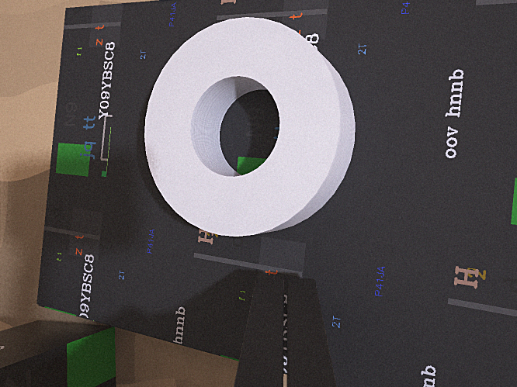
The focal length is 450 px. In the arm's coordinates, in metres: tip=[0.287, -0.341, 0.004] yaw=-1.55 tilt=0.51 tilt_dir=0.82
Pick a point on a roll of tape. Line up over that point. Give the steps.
Roll of tape: pixel (202, 108)
Going straight down, the gripper lands at: (295, 303)
Offset right in the picture ≈ -0.029 m
Offset up in the picture ≈ 0.066 m
Picture right, in the arm's axes = (cos(yaw), sin(yaw)) = (cos(-1.55), sin(-1.55)) = (0.021, -1.000)
Picture up, in the arm's axes = (-sin(yaw), cos(yaw)) = (1.000, 0.021)
Move = offset right * picture right + offset up * picture up = -0.029 * (0.021, -1.000) + 0.066 * (1.000, 0.021) = (0.065, 0.030) m
New position = tip + move = (0.287, -0.341) + (0.065, 0.030) = (0.352, -0.311) m
Length of the move = sqrt(0.065^2 + 0.030^2) = 0.072 m
Lined up before the move (within 0.02 m)? 0.072 >= 0.02, so no
